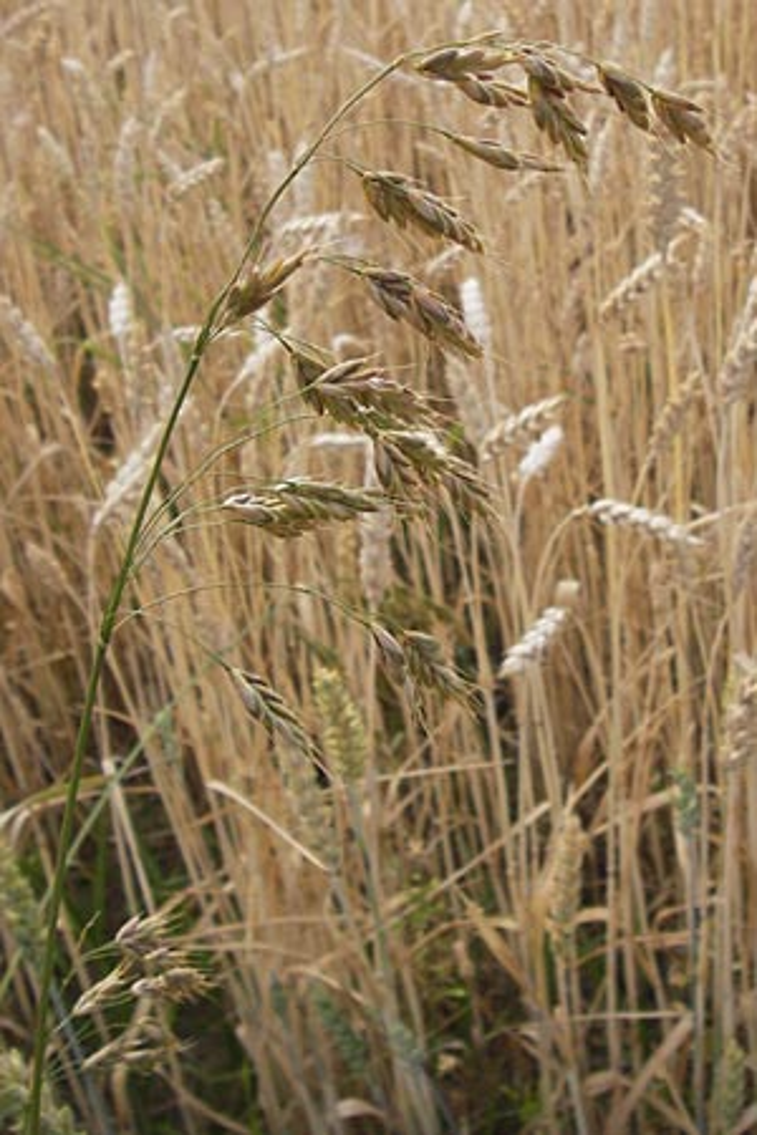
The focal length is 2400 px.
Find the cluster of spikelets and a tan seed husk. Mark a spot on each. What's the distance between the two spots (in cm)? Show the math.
Cluster of spikelets: pixel (422, 306), depth ≈ 34.0 cm
Tan seed husk: pixel (500, 155), depth ≈ 33.8 cm
Difference in the image plane ≈ 2.4 cm
Depth difference = 34.0 - 33.8 = 0.2 cm
Straight-line distance = √(difference in the image plane² + depth difference²) = √(2.4² + 0.2²) = 2.4 cm
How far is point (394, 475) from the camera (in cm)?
34.7
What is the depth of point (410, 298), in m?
0.341
